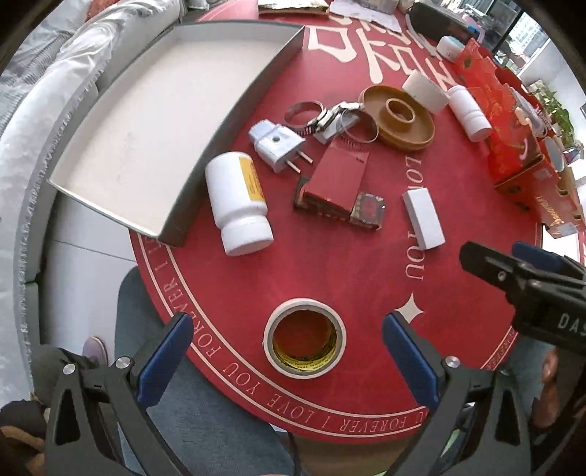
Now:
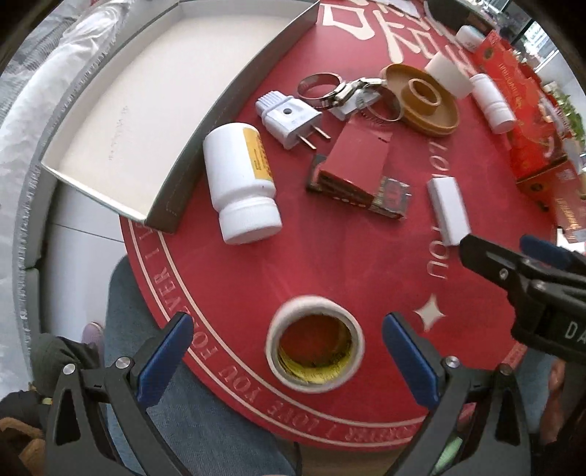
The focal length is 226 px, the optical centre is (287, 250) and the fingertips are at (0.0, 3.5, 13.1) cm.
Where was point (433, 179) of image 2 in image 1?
[408, 191]
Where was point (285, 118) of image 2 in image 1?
[274, 145]
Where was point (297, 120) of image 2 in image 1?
[284, 147]
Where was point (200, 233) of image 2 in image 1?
[204, 247]
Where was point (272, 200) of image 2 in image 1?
[265, 218]
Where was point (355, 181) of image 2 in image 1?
[334, 199]
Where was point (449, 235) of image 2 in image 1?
[425, 241]
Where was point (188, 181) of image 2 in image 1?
[193, 203]
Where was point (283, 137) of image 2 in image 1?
[273, 163]
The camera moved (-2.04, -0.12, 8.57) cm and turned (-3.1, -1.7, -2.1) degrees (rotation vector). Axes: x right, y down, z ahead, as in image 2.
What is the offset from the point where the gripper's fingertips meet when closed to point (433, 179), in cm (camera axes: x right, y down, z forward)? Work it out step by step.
In image 1: (408, 191)
Lens distortion: too large to triangulate
Depth ≈ 17.8 cm
Right of the camera ≈ 14.2 cm
Down from the camera ≈ -6.9 cm
Offset = (right, down, depth) − fingertips = (14.2, -6.9, 17.8) − (0.0, 3.5, 13.1) = (14.2, -10.4, 4.7) cm
Between the fingers? no
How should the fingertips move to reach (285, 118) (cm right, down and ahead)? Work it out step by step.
In image 1: (274, 145)
Lens distortion: too large to triangulate
Depth ≈ 17.3 cm
Right of the camera ≈ -0.2 cm
Down from the camera ≈ -11.6 cm
Offset = (right, down, depth) − fingertips = (-0.2, -11.6, 17.3) − (0.0, 3.5, 13.1) = (-0.2, -15.1, 4.2) cm
Between the fingers? no
